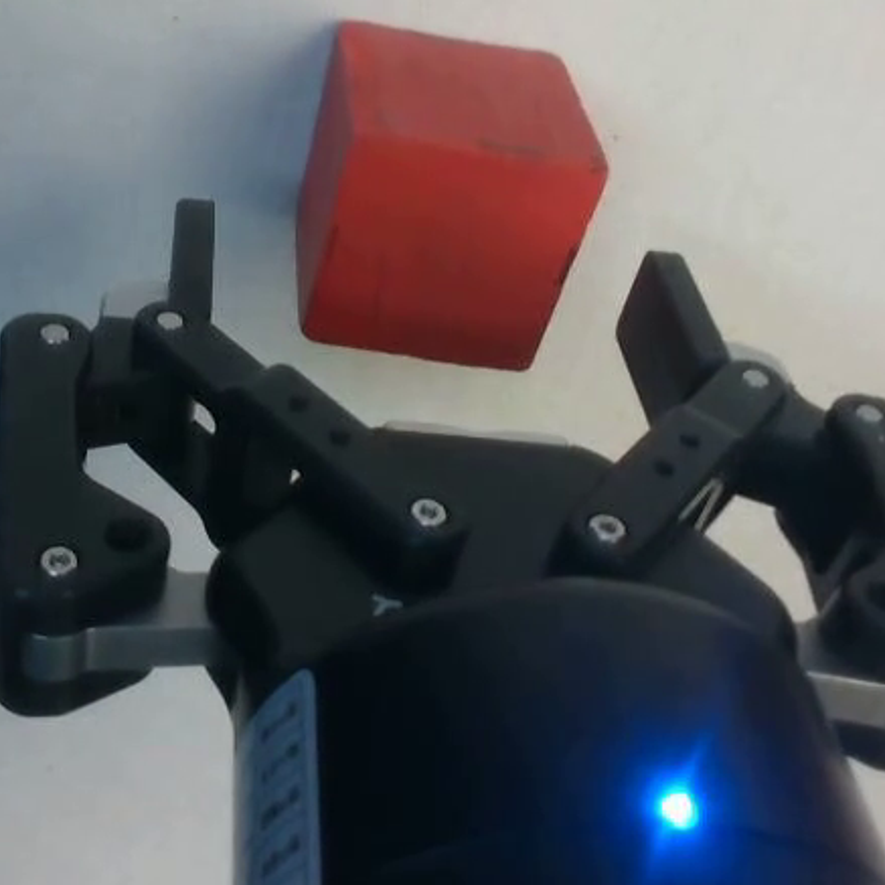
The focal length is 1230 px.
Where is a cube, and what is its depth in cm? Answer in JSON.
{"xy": [456, 173], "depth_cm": 22.8}
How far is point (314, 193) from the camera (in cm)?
26.3
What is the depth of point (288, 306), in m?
0.310
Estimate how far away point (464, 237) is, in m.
0.237
